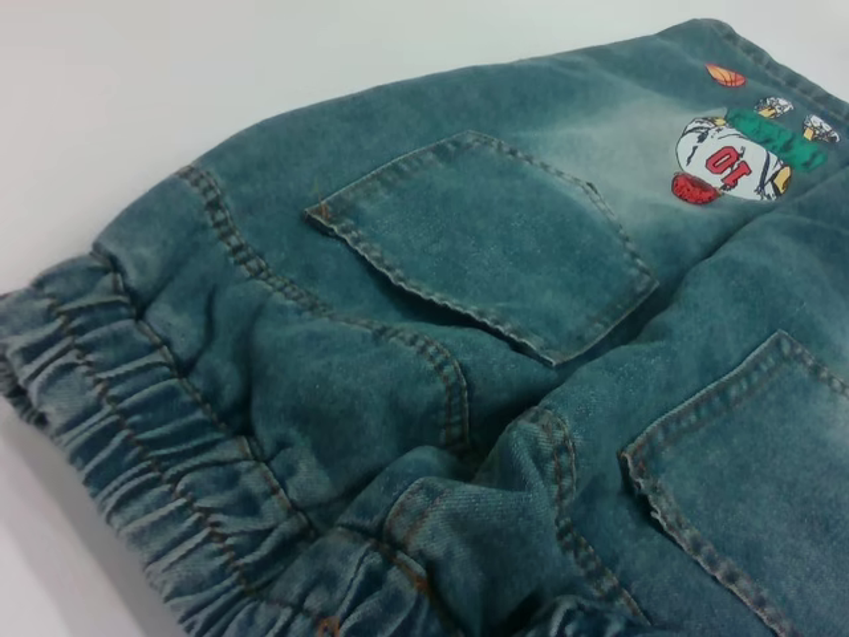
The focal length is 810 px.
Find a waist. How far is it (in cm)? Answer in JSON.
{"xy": [134, 413], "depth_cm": 23.2}
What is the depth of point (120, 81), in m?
0.338
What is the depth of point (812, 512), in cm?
27.9
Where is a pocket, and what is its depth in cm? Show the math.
Pixel: (491, 239)
Endpoints: (371, 173), (633, 310)
Span in pixels = √((633 - 371)² + (310 - 173)²) = 296 px
True span ≈ 12.0 cm
Depth = focal length · true span / span in pixels = 810 · 12.0 / 296 = 32.8 cm
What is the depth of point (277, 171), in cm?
30.9
